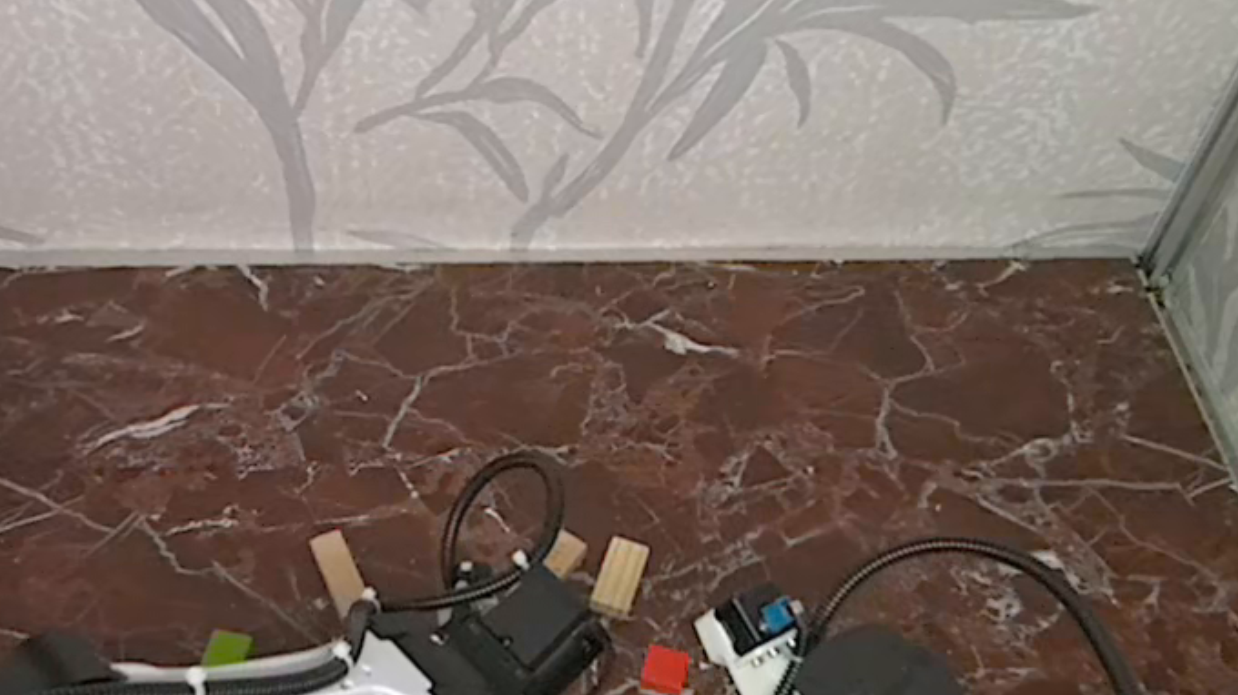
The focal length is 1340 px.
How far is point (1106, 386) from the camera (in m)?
1.156
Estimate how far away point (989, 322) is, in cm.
120.2
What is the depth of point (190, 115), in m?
1.160
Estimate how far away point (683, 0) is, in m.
1.081
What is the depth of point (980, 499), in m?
1.078
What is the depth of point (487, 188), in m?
1.229
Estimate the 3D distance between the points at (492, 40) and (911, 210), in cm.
43.7
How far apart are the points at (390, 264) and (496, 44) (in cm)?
23.7
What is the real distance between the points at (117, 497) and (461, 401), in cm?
29.4
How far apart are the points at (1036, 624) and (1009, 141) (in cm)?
44.6
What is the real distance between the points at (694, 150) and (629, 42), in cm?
13.3
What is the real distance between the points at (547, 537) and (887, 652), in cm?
20.9
